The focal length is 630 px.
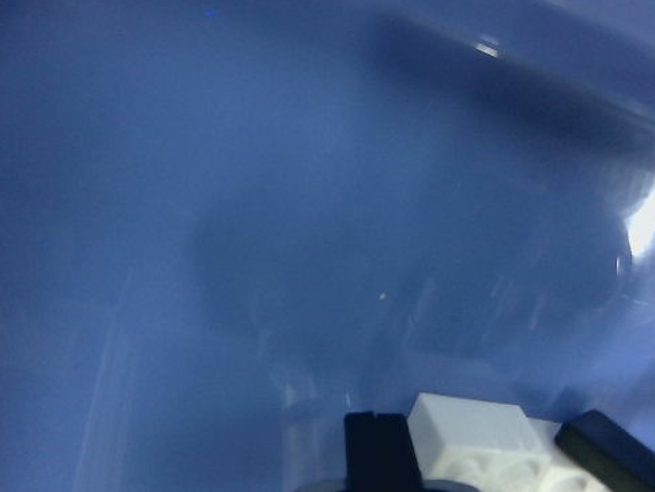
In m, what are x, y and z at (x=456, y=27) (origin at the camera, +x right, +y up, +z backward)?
(0.026, 0.044, -0.125)

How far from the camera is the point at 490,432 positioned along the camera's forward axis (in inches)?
6.51

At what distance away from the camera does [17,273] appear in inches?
5.19

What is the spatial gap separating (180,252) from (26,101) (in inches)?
1.68

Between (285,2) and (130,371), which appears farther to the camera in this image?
(130,371)

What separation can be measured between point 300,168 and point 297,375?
5.6cm

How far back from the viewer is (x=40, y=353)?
0.14 m

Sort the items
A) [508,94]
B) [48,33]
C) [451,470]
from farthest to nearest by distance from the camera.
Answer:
[451,470] > [508,94] > [48,33]

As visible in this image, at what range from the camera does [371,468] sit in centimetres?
13.2

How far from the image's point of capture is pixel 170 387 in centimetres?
15.4

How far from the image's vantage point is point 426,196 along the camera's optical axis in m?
0.14

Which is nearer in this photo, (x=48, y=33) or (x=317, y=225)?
(x=48, y=33)

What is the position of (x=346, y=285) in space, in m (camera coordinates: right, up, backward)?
(0.005, -0.009, -0.150)

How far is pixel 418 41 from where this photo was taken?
0.413 ft

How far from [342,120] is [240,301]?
4.8cm

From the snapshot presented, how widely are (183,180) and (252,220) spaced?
0.057 ft

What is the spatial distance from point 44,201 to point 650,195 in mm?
139

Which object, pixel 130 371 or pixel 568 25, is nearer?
pixel 568 25

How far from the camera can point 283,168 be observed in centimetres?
13.3

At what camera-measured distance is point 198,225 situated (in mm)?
135

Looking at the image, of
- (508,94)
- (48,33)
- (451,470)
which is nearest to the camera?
(48,33)

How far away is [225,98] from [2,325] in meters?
0.07

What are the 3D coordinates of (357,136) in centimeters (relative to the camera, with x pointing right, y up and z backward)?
(0.6, 2.3, -13.3)
